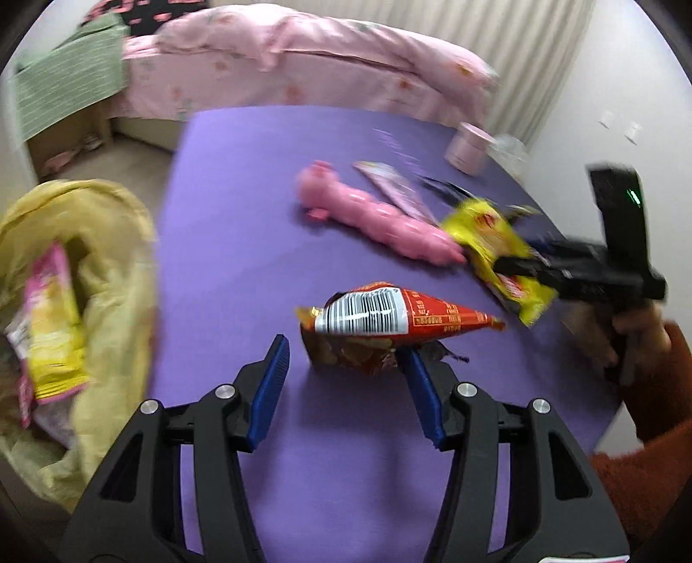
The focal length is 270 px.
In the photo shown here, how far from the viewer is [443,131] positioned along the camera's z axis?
0.453m

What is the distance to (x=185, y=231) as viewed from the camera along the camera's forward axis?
17.6 cm

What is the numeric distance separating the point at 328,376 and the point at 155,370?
0.326 feet

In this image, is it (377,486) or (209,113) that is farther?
(209,113)

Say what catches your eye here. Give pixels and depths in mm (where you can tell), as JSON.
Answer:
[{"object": "purple table", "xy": [242, 208], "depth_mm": 202}, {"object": "red snack bag", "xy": [380, 329], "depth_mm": 95}, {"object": "pale yellow bag", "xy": [99, 243]}, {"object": "pink-and-yellow packet", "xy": [52, 321]}]

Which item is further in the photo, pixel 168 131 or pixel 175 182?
pixel 168 131

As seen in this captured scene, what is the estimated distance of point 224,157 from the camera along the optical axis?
243 mm

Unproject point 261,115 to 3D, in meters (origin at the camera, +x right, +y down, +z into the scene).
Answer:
(-0.120, -0.236, 0.325)

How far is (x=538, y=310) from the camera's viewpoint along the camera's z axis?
18.7 cm

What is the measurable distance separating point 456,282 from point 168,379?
215 millimetres

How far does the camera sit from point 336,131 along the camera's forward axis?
0.327m

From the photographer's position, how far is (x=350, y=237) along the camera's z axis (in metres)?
0.207

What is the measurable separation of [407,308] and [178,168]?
26.2cm

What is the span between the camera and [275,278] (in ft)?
0.556

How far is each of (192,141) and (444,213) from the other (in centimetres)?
30.8

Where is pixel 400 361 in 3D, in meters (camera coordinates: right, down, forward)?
(0.025, 0.037, 0.110)

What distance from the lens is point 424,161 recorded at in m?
0.332

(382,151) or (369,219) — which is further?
(382,151)
